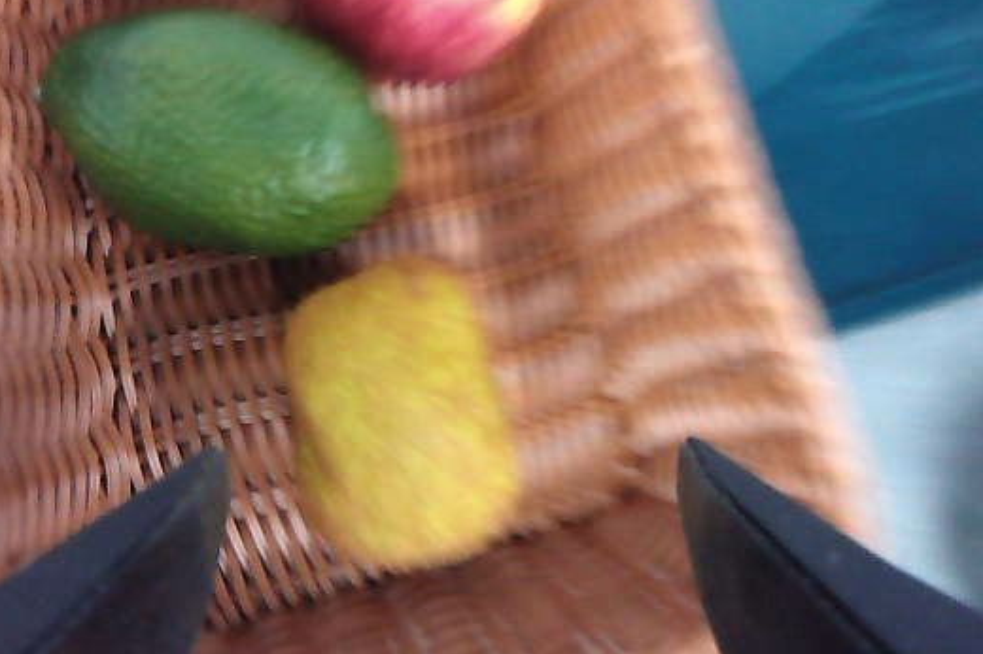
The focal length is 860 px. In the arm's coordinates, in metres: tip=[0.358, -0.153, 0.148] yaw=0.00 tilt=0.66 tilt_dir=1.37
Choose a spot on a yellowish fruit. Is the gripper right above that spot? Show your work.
Yellowish fruit: at (399, 413)
Going straight down, the gripper lands at: (416, 483)
Gap right in the picture ~ -0.004 m
Gap up in the picture ~ 0.015 m
Picture right, in the arm's axes = (cos(yaw), sin(yaw)) = (cos(0.00), sin(0.00)) = (1.000, 0.000)
Picture up, in the arm's axes = (-sin(yaw), cos(yaw)) = (0.000, 1.000)
Move = gap right * picture right + gap up * picture up = -0.004 * (1.000, 0.000) + 0.015 * (0.000, 1.000) = (-0.004, 0.015) m
Target = tip + move = (0.358, -0.153) + (-0.004, 0.015) = (0.354, -0.138) m
Distance to move = sqrt((-0.004)**2 + 0.015**2) = 0.016 m
Lined up (within 0.02 m)? 0.016 < 0.02, so yes
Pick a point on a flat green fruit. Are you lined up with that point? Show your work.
Flat green fruit: at (218, 129)
Going straight down, the gripper lands at: (416, 483)
Gap right in the picture ~ -0.045 m
Gap up in the picture ~ 0.076 m
Picture right, in the arm's axes = (cos(yaw), sin(yaw)) = (cos(0.00), sin(0.00)) = (1.000, 0.000)
Picture up, in the arm's axes = (-sin(yaw), cos(yaw)) = (0.000, 1.000)
Move = gap right * picture right + gap up * picture up = -0.045 * (1.000, 0.000) + 0.076 * (0.000, 1.000) = (-0.045, 0.076) m
Target = tip + move = (0.358, -0.153) + (-0.045, 0.076) = (0.313, -0.077) m
Distance to move = sqrt((-0.045)**2 + 0.076**2) = 0.088 m
Lined up (within 0.02 m)? 0.088 >= 0.02, so no
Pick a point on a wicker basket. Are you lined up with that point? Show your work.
Wicker basket: at (596, 242)
Going straight down, the gripper lands at: (416, 483)
Gap right in the picture ~ 0.054 m
Gap up in the picture ~ 0.066 m
Picture right, in the arm's axes = (cos(yaw), sin(yaw)) = (cos(0.00), sin(0.00)) = (1.000, 0.000)
Picture up, in the arm's axes = (-sin(yaw), cos(yaw)) = (0.000, 1.000)
Move = gap right * picture right + gap up * picture up = 0.054 * (1.000, 0.000) + 0.066 * (0.000, 1.000) = (0.054, 0.066) m
Target = tip + move = (0.358, -0.153) + (0.054, 0.066) = (0.412, -0.087) m
Distance to move = sqrt(0.054**2 + 0.066**2) = 0.085 m
Lined up (within 0.02 m)? 0.085 >= 0.02, so no
